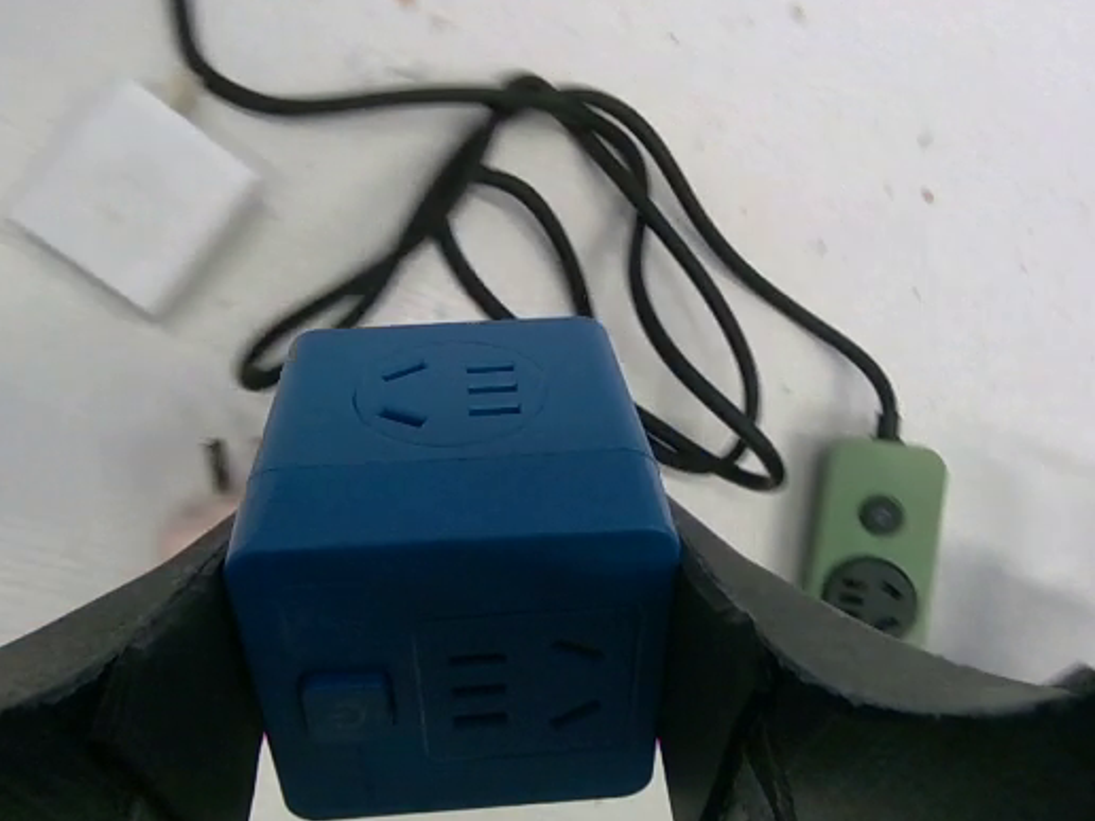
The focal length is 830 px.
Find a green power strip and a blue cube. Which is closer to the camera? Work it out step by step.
Green power strip: at (879, 501), depth ≈ 33.9 cm
Blue cube: at (455, 548), depth ≈ 10.2 cm
Compare the depths: 10.2 < 33.9
Closer to the camera: blue cube
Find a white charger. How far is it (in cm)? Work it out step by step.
Position in the image: (134, 198)
Edge pixels: (80, 268), (191, 123)
Span in the image = √((191 − 80)² + (268 − 123)²) = 183 px
Actual span ≈ 5.5 cm
Distance from the camera = focal length × actual span ÷ span in the image = 830 × 5.5 ÷ 183 = 24.9 cm
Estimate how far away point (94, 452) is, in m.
0.269
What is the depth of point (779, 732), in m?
0.075
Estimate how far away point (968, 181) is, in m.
0.403
